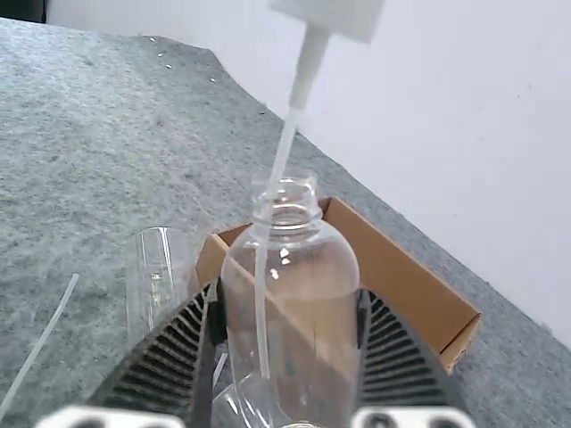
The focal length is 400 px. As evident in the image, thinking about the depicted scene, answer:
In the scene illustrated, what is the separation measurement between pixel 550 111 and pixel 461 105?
0.297ft

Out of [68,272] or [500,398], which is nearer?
[68,272]

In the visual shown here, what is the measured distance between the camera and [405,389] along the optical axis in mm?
88

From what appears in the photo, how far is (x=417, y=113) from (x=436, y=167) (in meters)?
0.072

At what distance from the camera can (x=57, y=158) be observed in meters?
0.358

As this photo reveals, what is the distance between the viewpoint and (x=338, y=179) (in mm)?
581

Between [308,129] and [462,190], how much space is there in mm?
253

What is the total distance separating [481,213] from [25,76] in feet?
1.797

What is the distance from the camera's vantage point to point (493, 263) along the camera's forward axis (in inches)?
19.32

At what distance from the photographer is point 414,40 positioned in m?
0.491

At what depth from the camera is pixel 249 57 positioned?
681 mm

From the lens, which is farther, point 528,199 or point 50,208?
point 528,199

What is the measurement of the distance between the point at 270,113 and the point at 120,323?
48.2 cm

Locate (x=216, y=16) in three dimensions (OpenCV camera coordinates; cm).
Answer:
(-13.6, -35.0, 71.1)

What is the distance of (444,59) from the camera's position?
0.473m

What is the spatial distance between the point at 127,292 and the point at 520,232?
42.0 centimetres

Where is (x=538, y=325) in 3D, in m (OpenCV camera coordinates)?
(0.286, 0.128, 0.471)

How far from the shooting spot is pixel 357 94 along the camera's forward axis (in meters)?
0.560

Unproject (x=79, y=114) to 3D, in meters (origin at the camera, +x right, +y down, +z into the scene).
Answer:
(-0.229, -0.108, 0.433)

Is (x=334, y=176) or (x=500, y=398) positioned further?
(x=334, y=176)

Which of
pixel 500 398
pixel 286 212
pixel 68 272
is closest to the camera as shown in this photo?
pixel 286 212

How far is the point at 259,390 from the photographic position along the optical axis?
0.131 m

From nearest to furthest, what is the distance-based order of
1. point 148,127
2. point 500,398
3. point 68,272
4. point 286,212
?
point 286,212 → point 68,272 → point 500,398 → point 148,127
